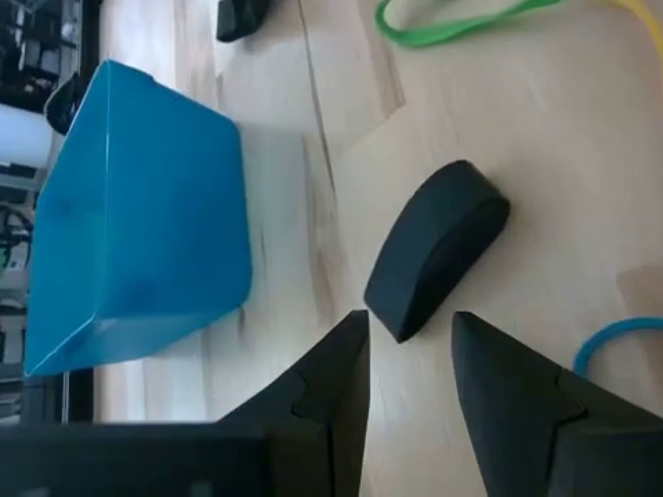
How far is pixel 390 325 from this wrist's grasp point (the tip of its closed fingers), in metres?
0.027

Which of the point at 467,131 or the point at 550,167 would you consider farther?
the point at 467,131

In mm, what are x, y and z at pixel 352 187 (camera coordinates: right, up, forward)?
(9, 24, 173)

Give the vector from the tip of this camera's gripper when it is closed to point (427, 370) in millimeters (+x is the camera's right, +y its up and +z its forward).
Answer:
(10, -18, 28)

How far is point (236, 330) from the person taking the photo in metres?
0.231

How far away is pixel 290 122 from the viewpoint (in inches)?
8.38

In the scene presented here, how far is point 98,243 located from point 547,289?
1.102ft

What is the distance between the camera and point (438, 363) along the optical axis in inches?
5.24

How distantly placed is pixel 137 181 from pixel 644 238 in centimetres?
18.6

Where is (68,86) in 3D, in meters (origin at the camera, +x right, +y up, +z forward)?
(-0.294, 0.182, 0.528)

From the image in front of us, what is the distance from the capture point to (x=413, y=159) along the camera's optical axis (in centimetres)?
15.0

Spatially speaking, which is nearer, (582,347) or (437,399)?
(582,347)

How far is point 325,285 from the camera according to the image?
0.179 m

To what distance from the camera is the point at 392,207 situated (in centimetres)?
15.5

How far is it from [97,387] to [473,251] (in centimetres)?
40.9

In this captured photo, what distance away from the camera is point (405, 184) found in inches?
5.96

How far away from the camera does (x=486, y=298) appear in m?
0.123

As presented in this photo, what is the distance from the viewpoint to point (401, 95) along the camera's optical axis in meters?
0.158

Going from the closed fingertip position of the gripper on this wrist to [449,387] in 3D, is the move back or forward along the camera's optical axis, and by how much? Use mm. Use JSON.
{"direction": "forward", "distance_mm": 21}

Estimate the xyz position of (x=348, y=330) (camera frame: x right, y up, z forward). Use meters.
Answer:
(0.004, -0.017, 0.093)

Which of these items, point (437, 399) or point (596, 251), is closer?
point (596, 251)

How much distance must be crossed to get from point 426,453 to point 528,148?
0.309ft

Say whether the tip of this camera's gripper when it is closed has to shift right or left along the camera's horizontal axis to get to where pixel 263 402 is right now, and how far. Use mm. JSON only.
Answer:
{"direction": "left", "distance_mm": 30}

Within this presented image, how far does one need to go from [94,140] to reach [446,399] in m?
0.247

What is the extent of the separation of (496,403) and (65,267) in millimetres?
339

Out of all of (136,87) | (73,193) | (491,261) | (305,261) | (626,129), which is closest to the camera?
(626,129)

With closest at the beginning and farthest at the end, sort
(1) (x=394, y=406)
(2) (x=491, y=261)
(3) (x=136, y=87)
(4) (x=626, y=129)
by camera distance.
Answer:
1. (4) (x=626, y=129)
2. (2) (x=491, y=261)
3. (1) (x=394, y=406)
4. (3) (x=136, y=87)
